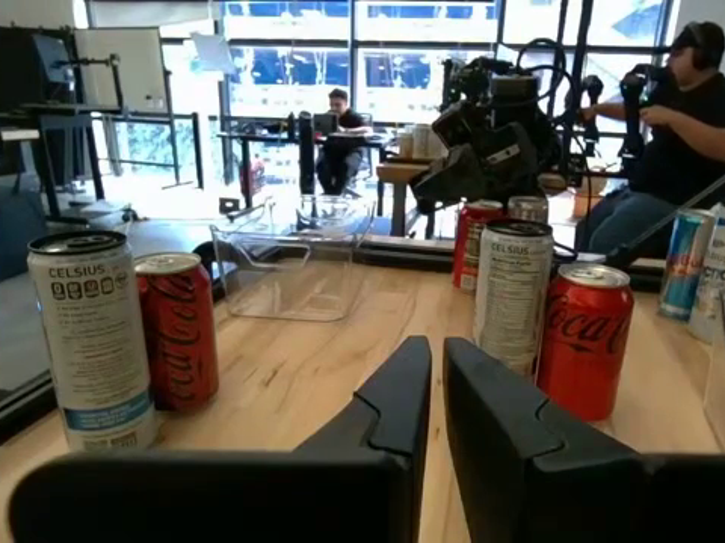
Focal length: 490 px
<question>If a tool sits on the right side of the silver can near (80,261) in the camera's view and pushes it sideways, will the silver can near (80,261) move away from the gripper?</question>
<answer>yes</answer>
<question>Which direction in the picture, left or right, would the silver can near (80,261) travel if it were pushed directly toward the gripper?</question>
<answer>right</answer>
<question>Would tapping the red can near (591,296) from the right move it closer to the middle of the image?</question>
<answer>yes</answer>
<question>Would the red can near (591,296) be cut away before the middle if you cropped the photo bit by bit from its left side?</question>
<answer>no</answer>
